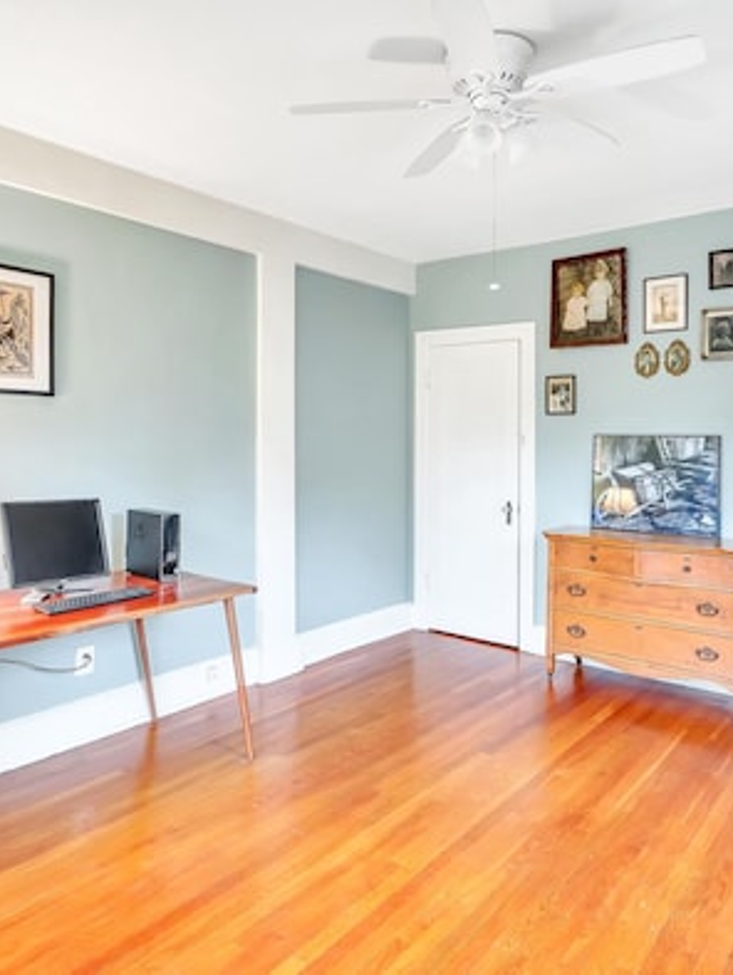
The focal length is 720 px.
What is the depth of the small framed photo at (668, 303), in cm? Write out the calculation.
Opposite edges: (665, 274), (665, 333)
Actual size ≈ 31.8 cm
Size in pixels = 333 − 274 = 59 px
Distance = focal length × actual size ÷ size in pixels = 720 × 31.8 ÷ 59 = 388.1 cm
